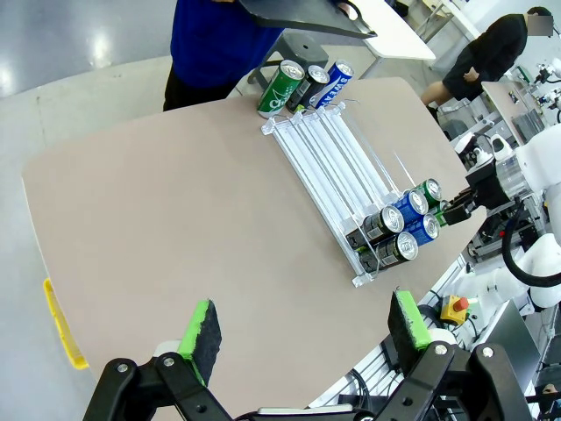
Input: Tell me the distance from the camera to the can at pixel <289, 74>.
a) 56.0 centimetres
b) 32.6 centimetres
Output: a)
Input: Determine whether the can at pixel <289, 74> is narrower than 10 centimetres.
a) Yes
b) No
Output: a)
